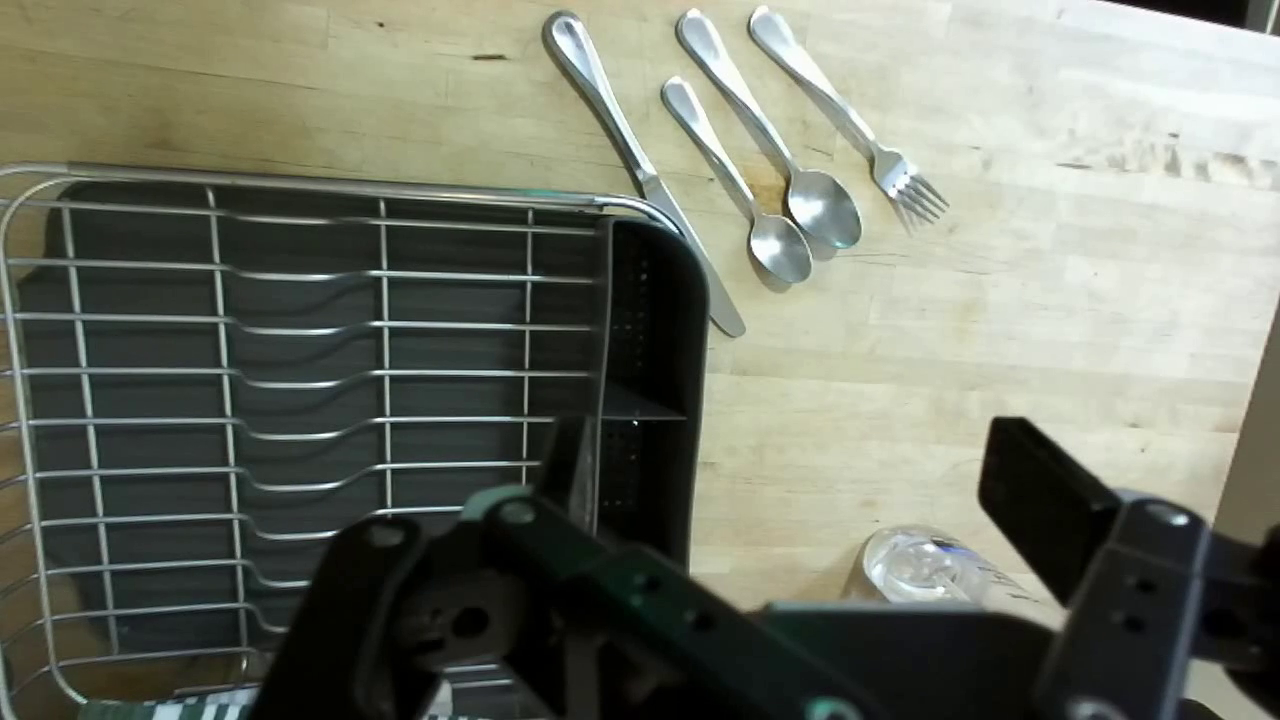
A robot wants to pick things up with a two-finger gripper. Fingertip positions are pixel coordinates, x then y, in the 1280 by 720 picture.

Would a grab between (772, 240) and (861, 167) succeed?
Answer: Yes

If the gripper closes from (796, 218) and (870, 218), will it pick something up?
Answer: No

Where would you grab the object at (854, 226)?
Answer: [[822, 259], [837, 164]]

